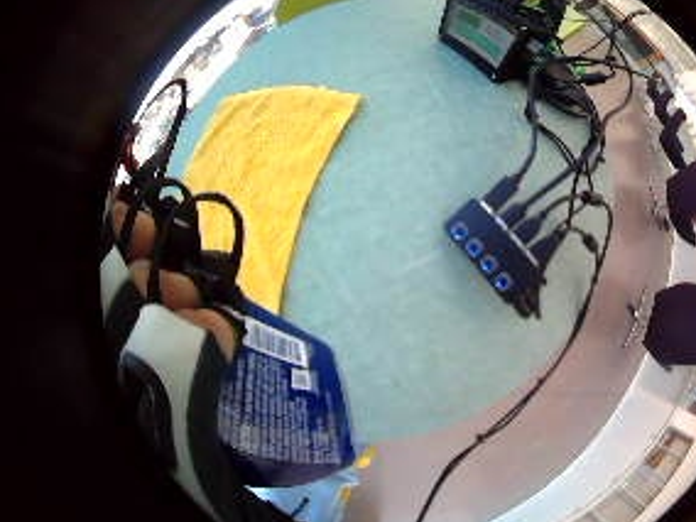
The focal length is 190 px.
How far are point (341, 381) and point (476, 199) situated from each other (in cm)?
23.2

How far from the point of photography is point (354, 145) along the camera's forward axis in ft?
0.562

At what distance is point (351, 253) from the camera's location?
180mm

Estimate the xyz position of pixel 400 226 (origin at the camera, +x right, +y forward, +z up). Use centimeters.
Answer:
(4.7, 16.1, 3.1)

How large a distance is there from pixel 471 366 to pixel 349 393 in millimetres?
143

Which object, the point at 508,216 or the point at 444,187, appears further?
the point at 444,187

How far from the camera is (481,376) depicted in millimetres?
144

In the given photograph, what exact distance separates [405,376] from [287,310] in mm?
149

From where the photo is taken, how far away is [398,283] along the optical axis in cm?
16.7

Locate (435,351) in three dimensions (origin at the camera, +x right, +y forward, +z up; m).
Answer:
(0.083, 0.161, -0.093)

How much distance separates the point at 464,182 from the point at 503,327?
14.8 cm

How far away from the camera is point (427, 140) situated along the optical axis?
0.148 meters

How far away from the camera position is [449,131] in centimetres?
14.0

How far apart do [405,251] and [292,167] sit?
0.151 metres

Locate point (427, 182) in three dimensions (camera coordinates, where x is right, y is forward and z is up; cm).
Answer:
(7.0, 15.0, 7.3)

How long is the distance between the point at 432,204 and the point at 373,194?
56 millimetres

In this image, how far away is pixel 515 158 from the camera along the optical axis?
0.386 ft

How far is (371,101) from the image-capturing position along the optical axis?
0.537ft

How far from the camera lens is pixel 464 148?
0.137 metres

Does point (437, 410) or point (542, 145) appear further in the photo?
point (437, 410)

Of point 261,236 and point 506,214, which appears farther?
point 261,236
